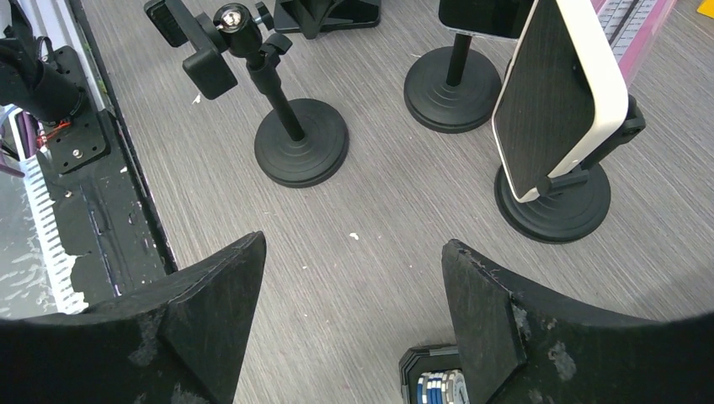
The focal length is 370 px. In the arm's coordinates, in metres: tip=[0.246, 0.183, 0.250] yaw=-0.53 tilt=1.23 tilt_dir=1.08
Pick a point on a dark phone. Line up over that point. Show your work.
Dark phone: pixel (544, 115)
Where the gripper would land: (377, 298)
Error right in the picture ≈ 0.100 m
Error up in the picture ≈ 0.077 m
Picture right, in the arm's axes = (cos(yaw), sin(yaw)) = (cos(-0.53), sin(-0.53)) = (0.863, -0.506)
Picture up, in the arm's axes = (-sin(yaw), cos(yaw)) = (0.506, 0.863)
Move = error right × picture right + error up × picture up = 0.100 × (0.863, -0.506) + 0.077 × (0.506, 0.863) = (0.125, 0.016) m
New position = tip + move = (0.246, 0.183) + (0.125, 0.016) = (0.371, 0.199) m
Distance to move = √(0.125² + 0.016²) = 0.126 m
Lined up already (within 0.02 m)? 0.126 ≥ 0.02, so no
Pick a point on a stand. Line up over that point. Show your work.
Stand: pixel (452, 83)
Where the gripper would land: (377, 298)
Error right in the picture ≈ 0.089 m
Error up in the picture ≈ 0.233 m
Picture right, in the arm's axes = (cos(yaw), sin(yaw)) = (cos(-0.53), sin(-0.53)) = (0.863, -0.506)
Picture up, in the arm's axes = (-sin(yaw), cos(yaw)) = (0.506, 0.863)
Move = error right × picture right + error up × picture up = 0.089 × (0.863, -0.506) + 0.233 × (0.506, 0.863) = (0.195, 0.156) m
New position = tip + move = (0.246, 0.183) + (0.195, 0.156) = (0.441, 0.339) m
Distance to move = √(0.195² + 0.156²) = 0.250 m
Lined up already (within 0.02 m)? 0.250 ≥ 0.02, so no
